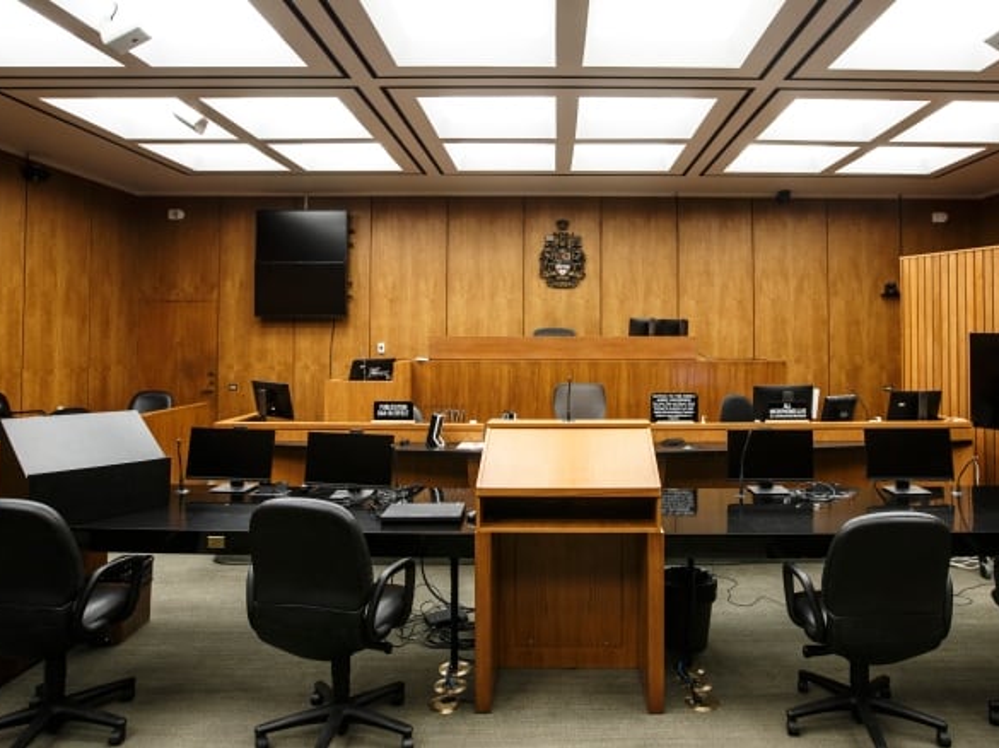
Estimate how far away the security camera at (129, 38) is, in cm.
375.0
